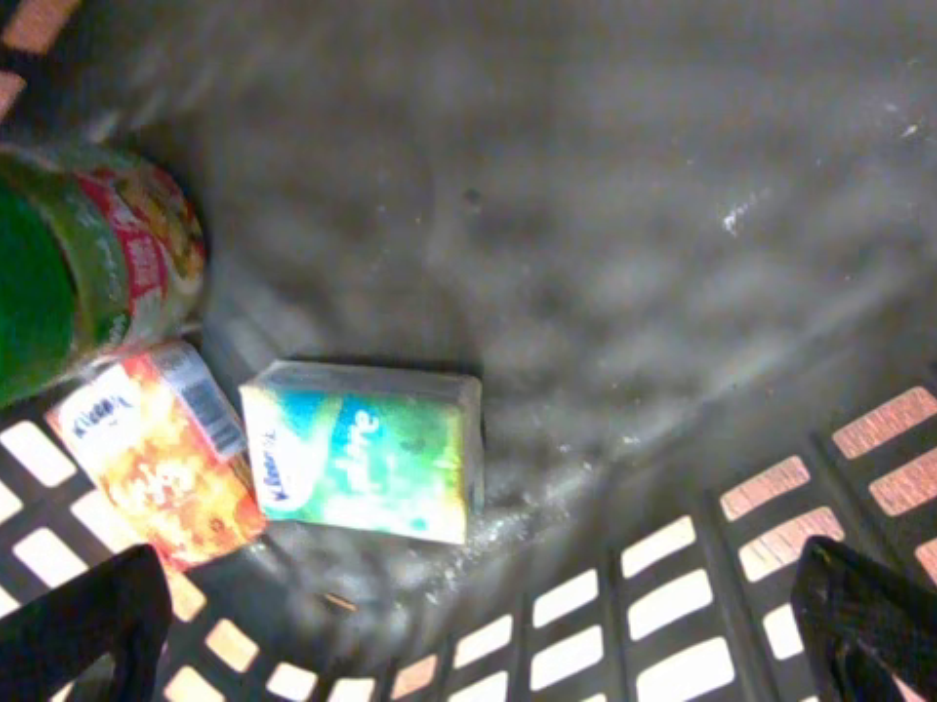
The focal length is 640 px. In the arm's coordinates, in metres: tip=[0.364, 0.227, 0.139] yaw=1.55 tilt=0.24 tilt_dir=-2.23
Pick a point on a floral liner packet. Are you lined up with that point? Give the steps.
Floral liner packet: pixel (147, 426)
Spot straight below the gripper: (553, 347)
Error right in the picture ≈ -0.134 m
Error up in the picture ≈ -0.030 m
Picture right, in the arm's axes = (cos(yaw), sin(yaw)) = (cos(1.55), sin(1.55)) = (0.021, 1.000)
Picture up, in the arm's axes = (-sin(yaw), cos(yaw)) = (-1.000, 0.021)
Move = error right × picture right + error up × picture up = -0.134 × (0.021, 1.000) + (-0.030) × (-1.000, 0.021) = (0.027, -0.135) m
Target = tip + move = (0.364, 0.227) + (0.027, -0.135) = (0.391, 0.092) m
Distance to move = √(0.027² + (-0.135)²) = 0.138 m
Lined up (within 0.02 m)? 0.138 ≥ 0.02, so no
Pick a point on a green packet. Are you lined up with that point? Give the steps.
Green packet: pixel (364, 431)
Spot straight below the gripper: (553, 347)
Error right in the picture ≈ -0.055 m
Error up in the picture ≈ -0.022 m
Picture right, in the arm's axes = (cos(yaw), sin(yaw)) = (cos(1.55), sin(1.55)) = (0.021, 1.000)
Picture up, in the arm's axes = (-sin(yaw), cos(yaw)) = (-1.000, 0.021)
Move = error right × picture right + error up × picture up = -0.055 × (0.021, 1.000) + (-0.022) × (-1.000, 0.021) = (0.021, -0.055) m
Target = tip + move = (0.364, 0.227) + (0.021, -0.055) = (0.385, 0.172) m
Distance to move = √(0.021² + (-0.055)²) = 0.059 m
Lined up (within 0.02 m)? 0.059 ≥ 0.02, so no
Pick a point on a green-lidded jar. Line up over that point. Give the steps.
Green-lidded jar: pixel (36, 254)
Spot straight below the gripper: (553, 347)
Error right in the picture ≈ -0.120 m
Error up in the picture ≈ 0.037 m
Picture right, in the arm's axes = (cos(yaw), sin(yaw)) = (cos(1.55), sin(1.55)) = (0.021, 1.000)
Picture up, in the arm's axes = (-sin(yaw), cos(yaw)) = (-1.000, 0.021)
Move = error right × picture right + error up × picture up = -0.120 × (0.021, 1.000) + 0.037 × (-1.000, 0.021) = (-0.040, -0.119) m
Target = tip + move = (0.364, 0.227) + (-0.040, -0.119) = (0.324, 0.108) m
Distance to move = √((-0.040)² + (-0.119)²) = 0.126 m
Lined up to begin with (within 0.02 m)? 0.126 ≥ 0.02, so no
